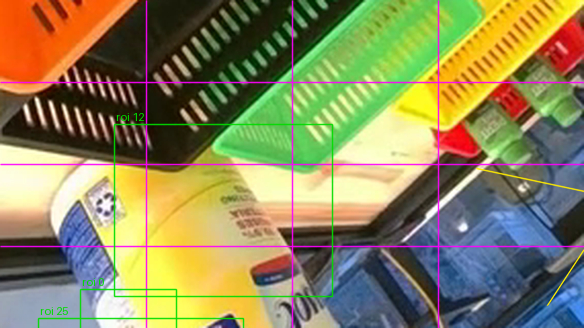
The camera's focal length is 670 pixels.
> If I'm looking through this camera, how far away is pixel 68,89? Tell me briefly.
The picture puts pixel 68,89 at a depth of 0.3 metres.
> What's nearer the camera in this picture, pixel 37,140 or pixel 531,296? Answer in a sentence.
In the comparison between pixel 37,140 and pixel 531,296, the closer to the camera is pixel 37,140.
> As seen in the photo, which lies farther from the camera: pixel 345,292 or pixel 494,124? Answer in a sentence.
Ranking pixel 345,292 and pixel 494,124 by depth, the farther comes out as pixel 345,292.
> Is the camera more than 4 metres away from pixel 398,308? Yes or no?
No
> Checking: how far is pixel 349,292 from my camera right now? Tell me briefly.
The range from the camera to pixel 349,292 is 2.9 metres.
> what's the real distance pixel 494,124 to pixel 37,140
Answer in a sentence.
Measured in 3D, the distance from pixel 494,124 to pixel 37,140 is 0.4 metres.
